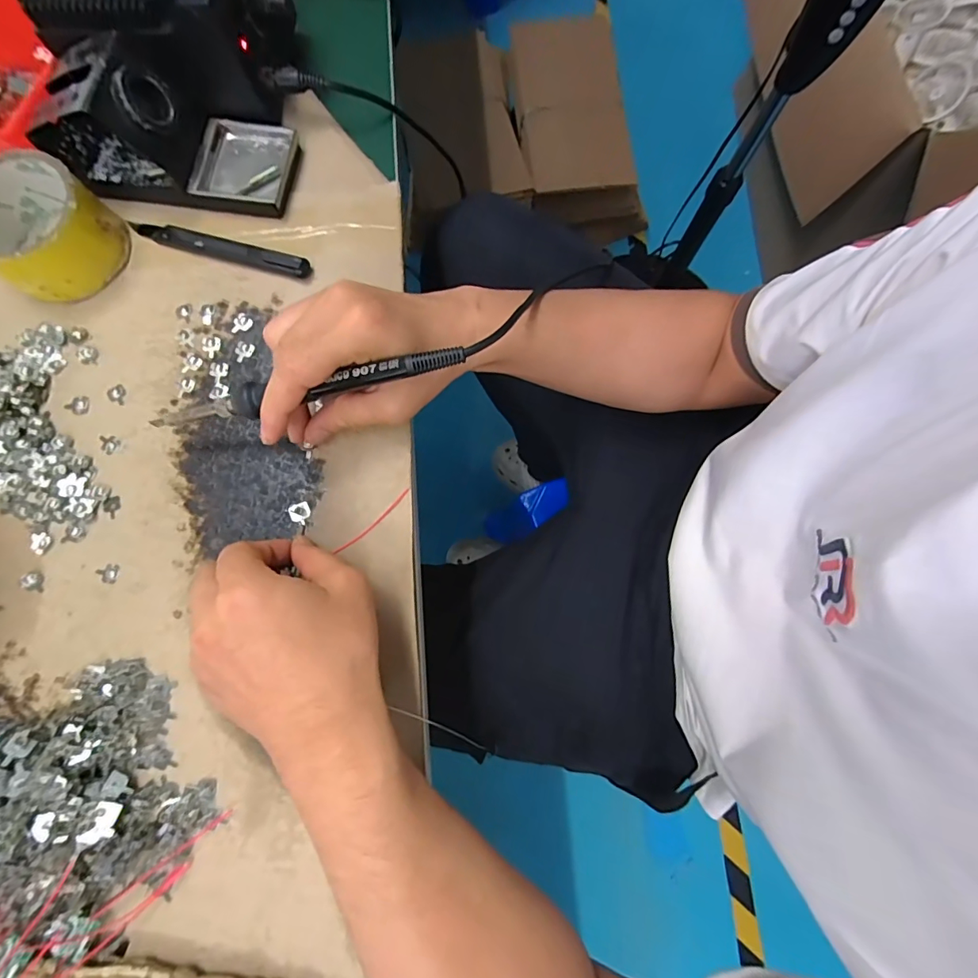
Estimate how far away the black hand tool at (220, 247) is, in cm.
34.7
